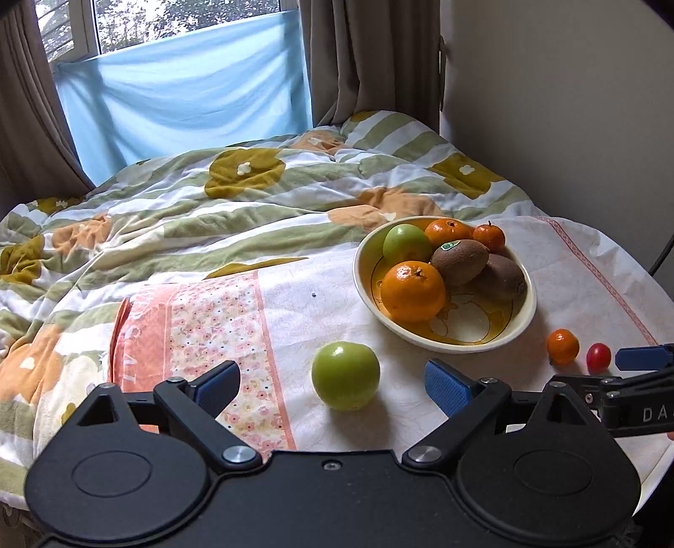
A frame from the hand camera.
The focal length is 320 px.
<question>From this photo, how wide is the loose green apple? Roughly is fine.</question>
<answer>The loose green apple: about 53 millimeters.</answer>
<question>Pick the farther one: the striped flower quilt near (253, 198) or the red cherry tomato.</question>
<answer>the striped flower quilt</answer>
